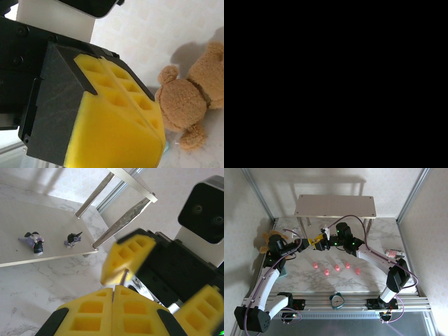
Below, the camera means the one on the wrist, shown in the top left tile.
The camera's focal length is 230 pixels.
how far is it pixel (0, 89) to pixel (134, 93)
A. 4.1 cm
B. 6.9 cm
Answer: B
Depth to pixel (205, 10), please.
A. 202.1 cm
B. 28.8 cm
C. 55.1 cm
D. 105.6 cm
Answer: C
From where this photo was taken, how far away is pixel (217, 27)?
A. 96.2 cm
B. 34.4 cm
C. 57.5 cm
D. 20.6 cm
Answer: C
